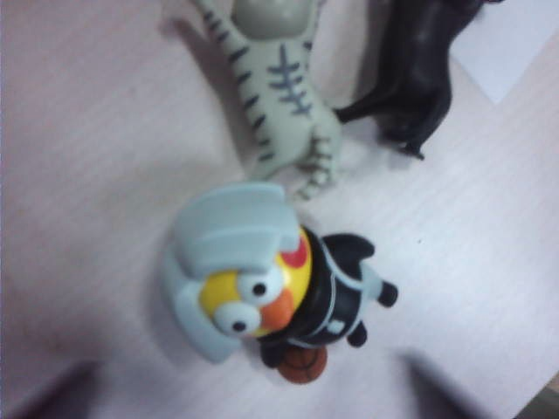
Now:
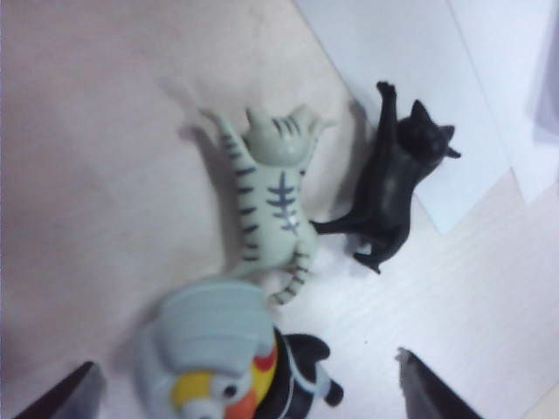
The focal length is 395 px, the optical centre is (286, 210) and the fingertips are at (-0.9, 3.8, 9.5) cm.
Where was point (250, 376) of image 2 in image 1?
[280, 273]
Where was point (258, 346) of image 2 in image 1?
[282, 239]
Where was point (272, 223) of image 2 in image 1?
[281, 110]
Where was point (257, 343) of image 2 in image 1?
[280, 236]
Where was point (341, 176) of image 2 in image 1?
[360, 52]
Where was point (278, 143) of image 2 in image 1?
[268, 8]
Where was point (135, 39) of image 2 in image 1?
out of view
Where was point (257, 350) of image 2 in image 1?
[281, 242]
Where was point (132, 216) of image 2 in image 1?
[130, 134]
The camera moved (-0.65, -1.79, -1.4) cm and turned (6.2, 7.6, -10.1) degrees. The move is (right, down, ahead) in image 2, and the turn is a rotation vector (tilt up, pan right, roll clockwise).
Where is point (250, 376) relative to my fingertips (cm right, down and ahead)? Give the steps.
Same point in image 1: (280, 273)
Lens distortion: small
With the camera's turn undone = (280, 273) rotated by (-6.2, -7.6, 10.1) degrees = (211, 312)
Parallax in y = 312 - 376 = -64 px
Pixels from centre = 312 - 210 = 102 px
Depth = (focal length × move down - pixels from centre × move ahead) / parallax = (395 × (-1.79) - 102 × (-1.4)) / (-64) = (-707.05 - (-142.8)) / (-64) = -564.25 / (-64) = 8.8 cm
Right of the camera = (x - centre x) × depth / focal length = (250 - 286) × 8.8 / 395 = -0.8 cm
Down from the camera = (y - centre y) × depth / focal length = (376 - 210) × 8.8 / 395 = 3.7 cm
Offset = (right, down, depth) - fingertips = (-0.8, 3.7, 8.8) - (-0.9, 3.8, 9.5) = (0.1, -0.1, -0.7) cm
If I closed now, would that point be between the fingertips? yes
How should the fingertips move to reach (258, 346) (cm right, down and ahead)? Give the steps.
Same point in image 1: (282, 239)
Lens distortion: small
With the camera's turn undone = (282, 239) rotated by (-6.2, -7.6, 10.1) degrees = (220, 277)
Parallax in y = 277 - 346 = -69 px
Pixels from centre = 277 - 210 = 67 px
Depth = (focal length × move down - pixels from centre × move ahead) / parallax = (395 × (-1.79) - 67 × (-1.4)) / (-69) = (-707.05 - (-93.8)) / (-69) = -613.25 / (-69) = 8.9 cm
Right of the camera = (x - centre x) × depth / focal length = (258 - 286) × 8.9 / 395 = -0.6 cm
Down from the camera = (y - centre y) × depth / focal length = (346 - 210) × 8.9 / 395 = 3.1 cm
Offset = (right, down, depth) - fingertips = (-0.6, 3.1, 8.9) - (-0.9, 3.8, 9.5) = (0.3, -0.7, -0.6) cm
If I closed now, would that point be between the fingertips? yes
